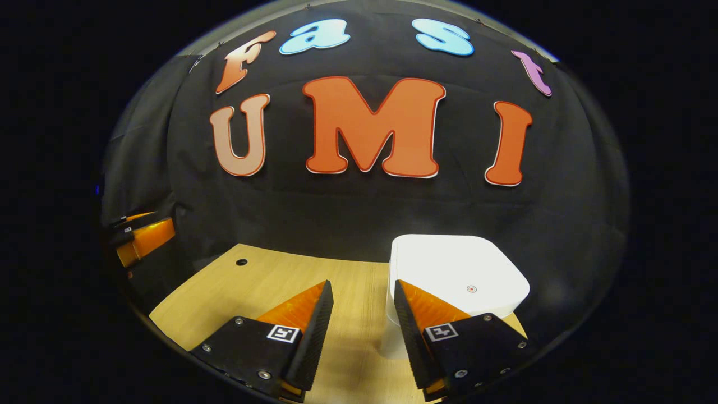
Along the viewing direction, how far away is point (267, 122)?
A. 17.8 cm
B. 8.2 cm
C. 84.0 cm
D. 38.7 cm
D
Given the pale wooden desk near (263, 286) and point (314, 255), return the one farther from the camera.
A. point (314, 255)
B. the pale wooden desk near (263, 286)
A
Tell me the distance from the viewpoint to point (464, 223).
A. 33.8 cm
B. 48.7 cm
B
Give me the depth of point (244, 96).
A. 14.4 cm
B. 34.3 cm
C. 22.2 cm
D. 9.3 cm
B
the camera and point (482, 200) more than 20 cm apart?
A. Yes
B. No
A
